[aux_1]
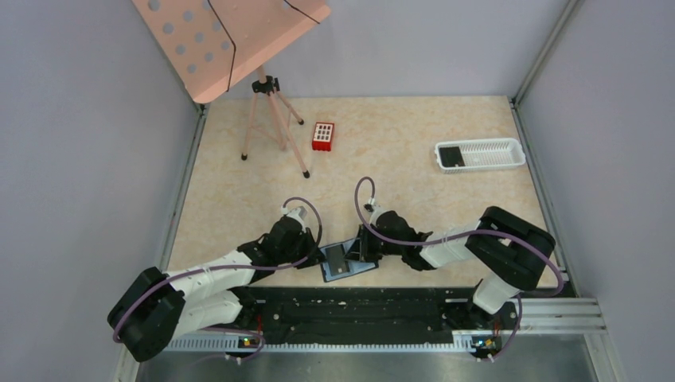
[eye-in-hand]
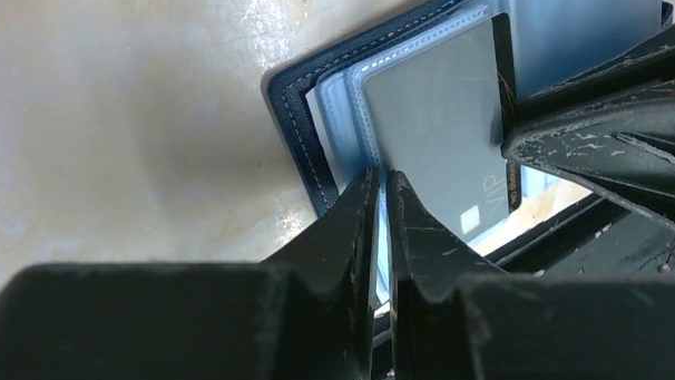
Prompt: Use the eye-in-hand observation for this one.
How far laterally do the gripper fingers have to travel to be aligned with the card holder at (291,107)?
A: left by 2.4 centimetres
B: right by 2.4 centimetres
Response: A

